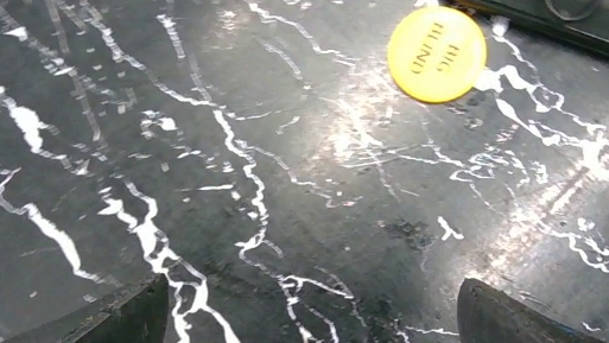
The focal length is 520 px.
<question>gap between jaw tips and the yellow button?</question>
<answer>0.169 m</answer>
